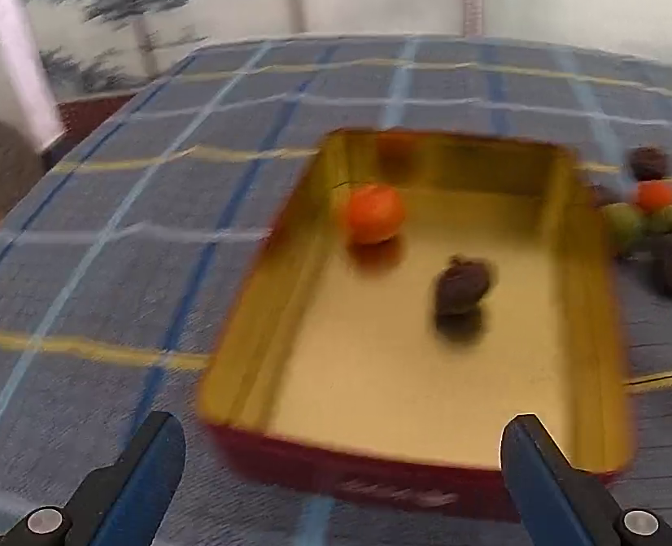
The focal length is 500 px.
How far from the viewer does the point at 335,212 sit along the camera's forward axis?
1.154 feet

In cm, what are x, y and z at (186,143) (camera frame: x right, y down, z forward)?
(-14.6, -12.7, 46.3)

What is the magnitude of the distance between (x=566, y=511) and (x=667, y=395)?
0.648ft

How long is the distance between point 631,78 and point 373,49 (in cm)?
34.2

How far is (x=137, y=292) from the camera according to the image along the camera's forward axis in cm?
31.6

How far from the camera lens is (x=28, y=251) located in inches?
14.46

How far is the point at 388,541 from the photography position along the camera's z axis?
7.39 inches

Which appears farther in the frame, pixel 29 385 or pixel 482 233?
pixel 482 233

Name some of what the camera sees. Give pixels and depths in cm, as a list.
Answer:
- red tin [396,487]: 18.0 cm
- orange [373,215]: 30.5 cm
- plaid tablecloth [79,255]: 35.3 cm
- dark brown fruit [461,288]: 26.3 cm

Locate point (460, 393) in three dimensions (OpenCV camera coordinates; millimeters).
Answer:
(62, 60, 239)

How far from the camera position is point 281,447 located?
0.18 meters

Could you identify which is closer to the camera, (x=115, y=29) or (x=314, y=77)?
(x=314, y=77)

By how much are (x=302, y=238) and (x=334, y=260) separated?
0.03 m

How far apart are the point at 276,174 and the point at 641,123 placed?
37.4 cm

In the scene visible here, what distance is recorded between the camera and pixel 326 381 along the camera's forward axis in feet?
0.83

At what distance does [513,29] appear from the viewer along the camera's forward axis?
35.24 inches

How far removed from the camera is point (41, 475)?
219mm

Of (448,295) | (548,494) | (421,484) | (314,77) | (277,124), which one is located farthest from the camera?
(314,77)
